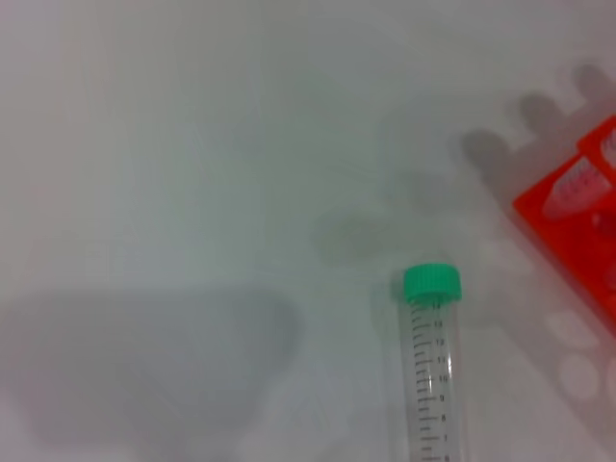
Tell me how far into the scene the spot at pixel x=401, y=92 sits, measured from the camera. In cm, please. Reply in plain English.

The camera is separated from the spot at pixel x=401, y=92 by 26 cm.

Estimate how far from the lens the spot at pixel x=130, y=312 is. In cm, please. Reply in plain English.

From the viewpoint of this photo, the spot at pixel x=130, y=312 is 20 cm away.

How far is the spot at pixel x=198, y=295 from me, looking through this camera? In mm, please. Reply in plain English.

The camera is separated from the spot at pixel x=198, y=295 by 211 mm.

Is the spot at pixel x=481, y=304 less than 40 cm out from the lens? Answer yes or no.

Yes.

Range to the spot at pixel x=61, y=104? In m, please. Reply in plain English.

The camera sees the spot at pixel x=61, y=104 at a depth of 0.23 m.

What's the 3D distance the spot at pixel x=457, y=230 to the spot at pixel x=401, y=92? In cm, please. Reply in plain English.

The distance from the spot at pixel x=457, y=230 to the spot at pixel x=401, y=92 is 7 cm.

